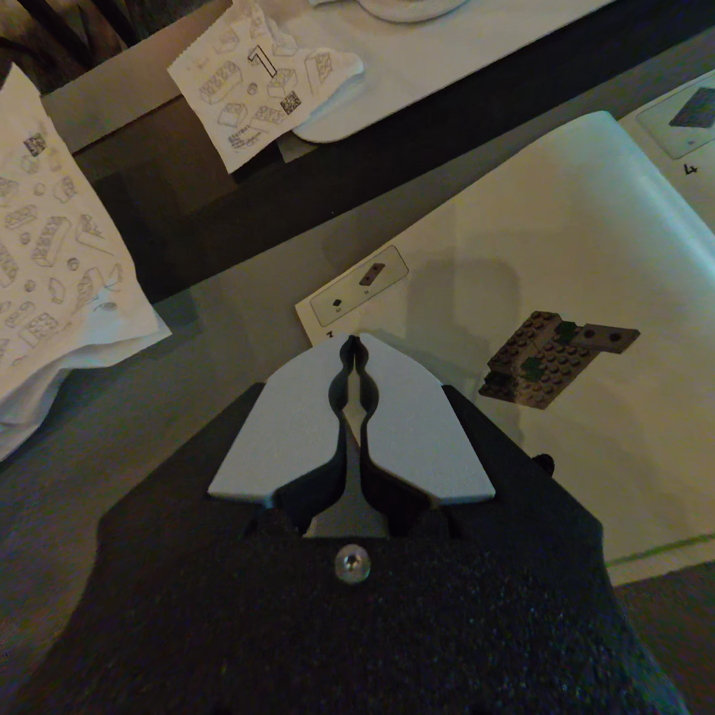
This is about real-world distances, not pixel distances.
As the crow flies, the spot at (37,448) to the spot at (348,207) is 24cm.
Depth-wise, of the spot at (430,231) and the spot at (37,448), the nearer is the spot at (430,231).
The 3D distance between the spot at (338,51) and the spot at (430,231) comes to 13cm.
Of the two, the spot at (604,652) and the spot at (348,207), the one nearest the camera is the spot at (604,652).
